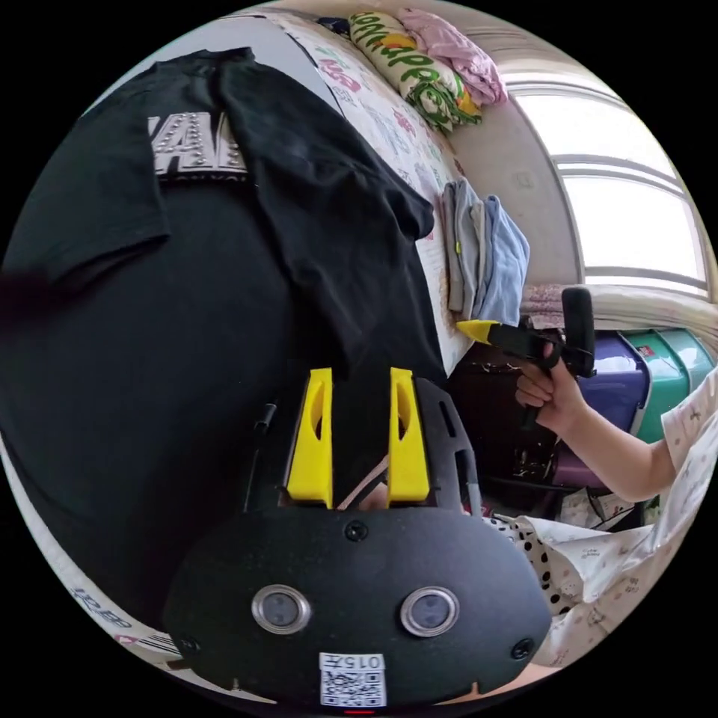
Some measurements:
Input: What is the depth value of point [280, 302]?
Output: 13.6 cm.
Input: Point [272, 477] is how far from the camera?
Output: 6.4 cm.
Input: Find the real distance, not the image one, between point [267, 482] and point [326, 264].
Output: 15.3 cm.
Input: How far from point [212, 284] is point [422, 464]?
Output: 14.5 cm.
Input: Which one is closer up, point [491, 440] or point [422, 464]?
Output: Point [422, 464].
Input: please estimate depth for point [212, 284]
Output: 10.3 cm.
